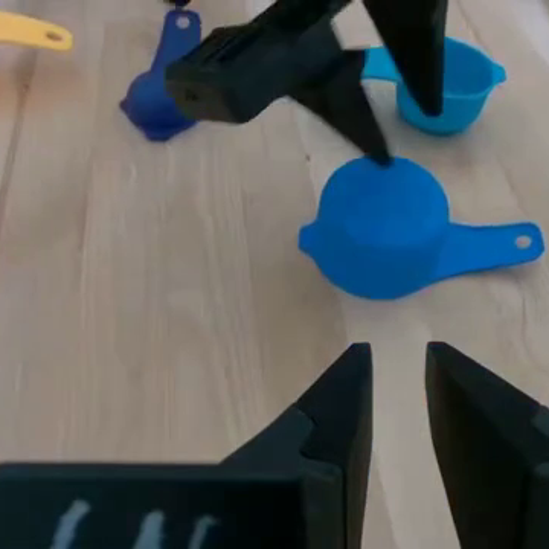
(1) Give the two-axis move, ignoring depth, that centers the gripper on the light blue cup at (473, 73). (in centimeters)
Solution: The lateral and vertical move bringing the gripper in line with the light blue cup at (473, 73) is 8.1cm right and 6.9cm up.
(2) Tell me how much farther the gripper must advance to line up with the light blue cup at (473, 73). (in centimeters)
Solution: Depth-wise, along the approach, the light blue cup at (473, 73) lies in front of the fingers by 29.4cm.
